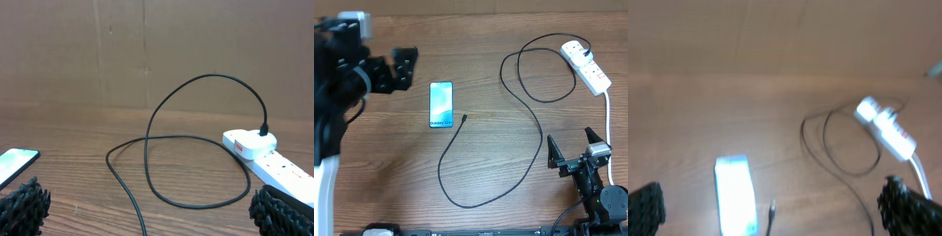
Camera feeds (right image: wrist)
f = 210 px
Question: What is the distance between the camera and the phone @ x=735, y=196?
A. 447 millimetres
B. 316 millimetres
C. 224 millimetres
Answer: A.

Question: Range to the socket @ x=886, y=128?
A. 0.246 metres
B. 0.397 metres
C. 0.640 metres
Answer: C.

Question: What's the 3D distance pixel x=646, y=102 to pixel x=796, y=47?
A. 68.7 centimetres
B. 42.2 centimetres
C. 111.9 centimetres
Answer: B.

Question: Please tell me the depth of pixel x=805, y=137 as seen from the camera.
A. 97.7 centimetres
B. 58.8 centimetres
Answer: B.

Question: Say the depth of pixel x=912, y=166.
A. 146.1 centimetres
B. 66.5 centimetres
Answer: B.

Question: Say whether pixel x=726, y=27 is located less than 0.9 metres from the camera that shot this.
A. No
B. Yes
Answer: B.

